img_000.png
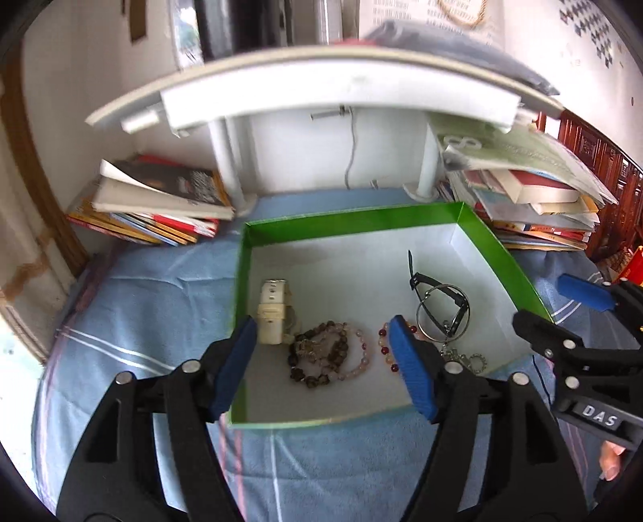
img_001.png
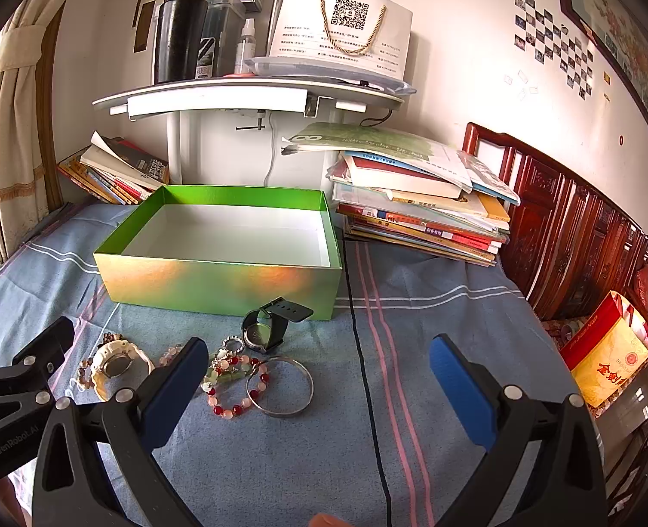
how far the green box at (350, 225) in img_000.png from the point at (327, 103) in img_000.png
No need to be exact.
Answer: Approximately 0.16 metres.
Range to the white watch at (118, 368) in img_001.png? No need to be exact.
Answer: Roughly 0.17 metres from the viewpoint.
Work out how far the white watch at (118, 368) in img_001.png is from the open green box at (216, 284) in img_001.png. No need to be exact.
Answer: They're about 0.13 metres apart.
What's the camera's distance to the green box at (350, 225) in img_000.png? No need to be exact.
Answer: Close to 0.28 metres.
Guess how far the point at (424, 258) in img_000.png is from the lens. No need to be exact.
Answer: About 0.31 metres.
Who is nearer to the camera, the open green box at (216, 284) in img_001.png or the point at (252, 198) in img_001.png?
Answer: It looks like the open green box at (216, 284) in img_001.png is nearer.
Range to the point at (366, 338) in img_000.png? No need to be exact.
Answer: 0.23 metres or so.
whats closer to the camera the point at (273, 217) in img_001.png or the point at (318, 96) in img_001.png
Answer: The point at (318, 96) in img_001.png is in front.
